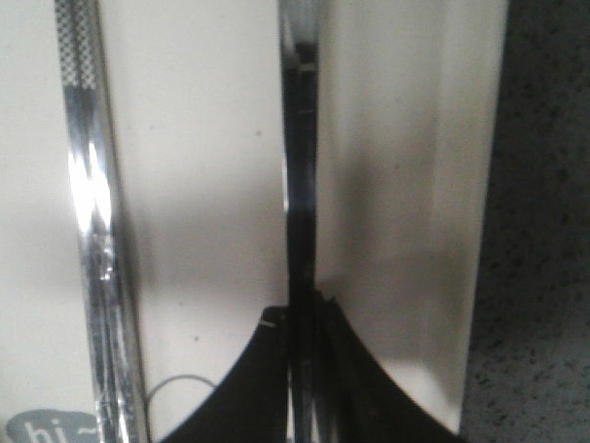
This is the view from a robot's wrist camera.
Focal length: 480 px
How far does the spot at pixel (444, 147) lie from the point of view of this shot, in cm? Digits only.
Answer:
11.4
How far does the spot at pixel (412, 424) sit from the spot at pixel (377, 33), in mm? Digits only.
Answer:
81
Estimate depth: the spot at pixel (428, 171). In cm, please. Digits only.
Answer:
11.7
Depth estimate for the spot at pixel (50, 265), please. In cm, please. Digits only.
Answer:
12.8
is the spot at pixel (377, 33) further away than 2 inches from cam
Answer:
Yep
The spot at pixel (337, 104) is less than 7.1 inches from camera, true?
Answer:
Yep
